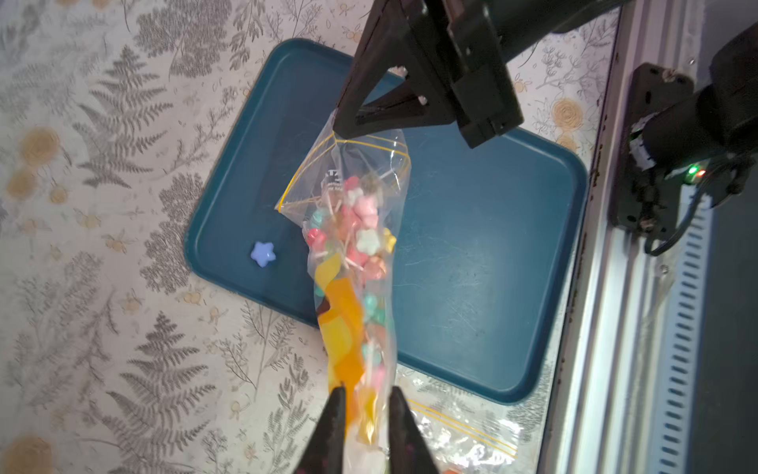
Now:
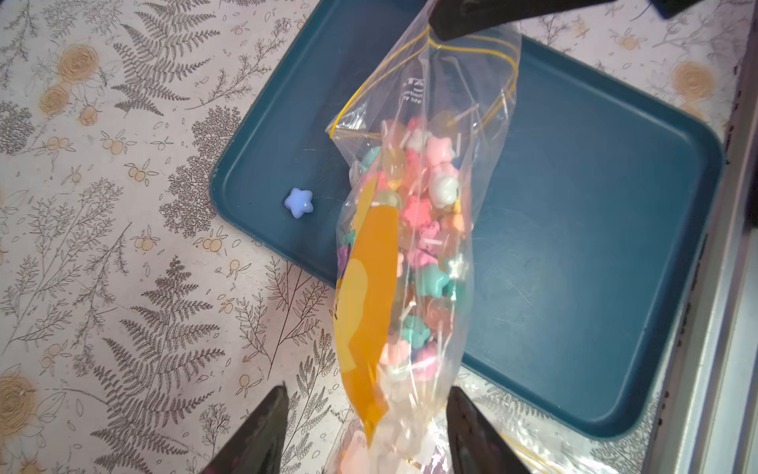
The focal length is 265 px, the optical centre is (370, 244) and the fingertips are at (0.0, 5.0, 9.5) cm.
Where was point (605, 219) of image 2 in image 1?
[506, 233]
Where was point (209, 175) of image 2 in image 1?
[180, 237]
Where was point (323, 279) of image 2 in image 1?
[291, 314]
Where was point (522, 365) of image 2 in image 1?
[453, 357]
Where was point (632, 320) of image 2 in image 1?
[530, 310]
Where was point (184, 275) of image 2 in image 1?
[170, 327]
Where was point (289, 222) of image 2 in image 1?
[257, 271]
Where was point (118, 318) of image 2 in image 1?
[116, 373]
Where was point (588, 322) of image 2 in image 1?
[499, 316]
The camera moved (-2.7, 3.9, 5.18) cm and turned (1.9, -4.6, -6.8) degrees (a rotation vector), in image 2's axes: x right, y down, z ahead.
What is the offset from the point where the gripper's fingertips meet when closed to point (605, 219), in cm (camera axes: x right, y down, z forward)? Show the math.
Same point in image 1: (506, 233)
Lens distortion: small
With the camera's turn undone = (506, 233) rotated by (-1.9, 4.6, 6.8) degrees = (534, 260)
Parallax in x = 534 - 605 = -71 px
Pixels from centre = 534 - 370 = 164 px
Depth = (focal length * move right - pixels from centre * move ahead) / parallax = (265 * (-2.7) - 164 * 5.18) / (-71) = (-715.5 - 849.52) / (-71) = -1565.02 / (-71) = 22.0 cm
Right of the camera = (x - centre x) * depth / focal length = (605 - 370) * 22.0 / 265 = 19.5 cm
Down from the camera = (y - centre y) * depth / focal length = (219 - 244) * 22.0 / 265 = -2.1 cm
From the fingertips = (right, down, depth) - fingertips = (19.5, -2.1, 22.0) - (0.0, 5.0, 9.5) = (19.5, -7.1, 12.5) cm
Between the fingers? no
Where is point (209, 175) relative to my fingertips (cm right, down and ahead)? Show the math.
Same point in image 1: (180, 237)
Lens distortion: small, but non-square pixels can throw off triangulation
Depth by eye ≈ 24.0 cm
Right of the camera ≈ -14.6 cm
Down from the camera ≈ -5.9 cm
From the fingertips = (right, down, depth) - fingertips = (-14.6, -5.9, 24.0) - (0.0, 5.0, 9.5) = (-14.6, -10.9, 14.5) cm
Between the fingers? no
